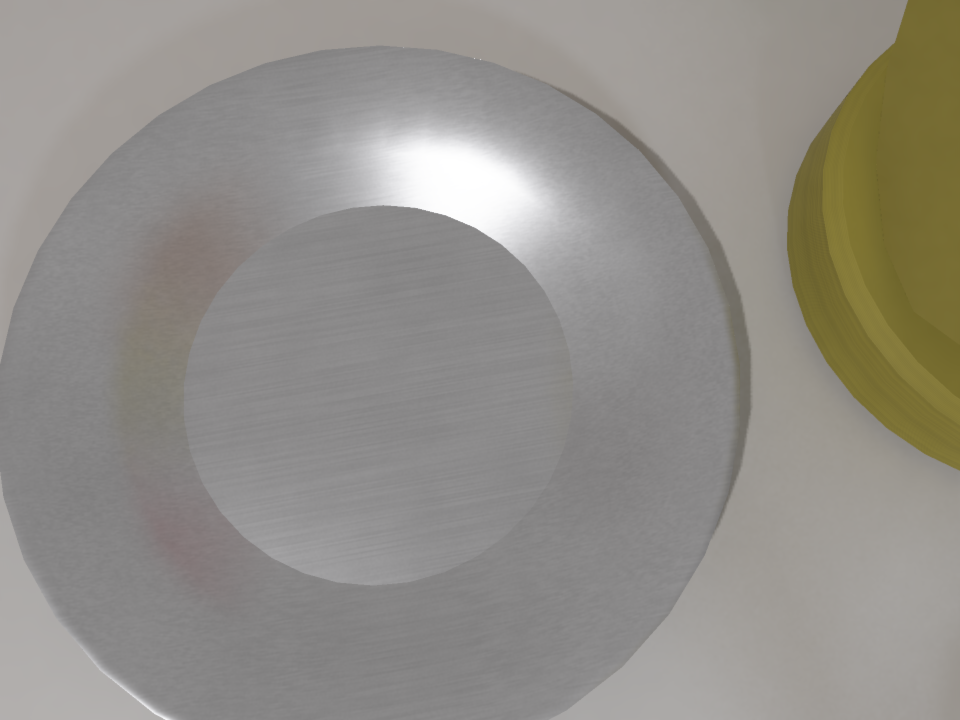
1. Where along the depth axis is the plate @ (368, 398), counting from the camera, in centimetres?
The camera is 24.1 centimeters from the plate @ (368, 398).
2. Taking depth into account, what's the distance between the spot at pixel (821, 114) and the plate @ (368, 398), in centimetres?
Around 17.3 centimeters, point to point.
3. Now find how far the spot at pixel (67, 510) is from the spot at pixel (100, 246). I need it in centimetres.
About 7.5 centimeters apart.
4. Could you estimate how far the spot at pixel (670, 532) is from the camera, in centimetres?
21.6 centimeters or so.
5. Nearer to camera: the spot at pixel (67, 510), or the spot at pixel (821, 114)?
It looks like the spot at pixel (67, 510) is nearer.
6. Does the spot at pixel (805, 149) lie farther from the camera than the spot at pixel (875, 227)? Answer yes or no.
Yes
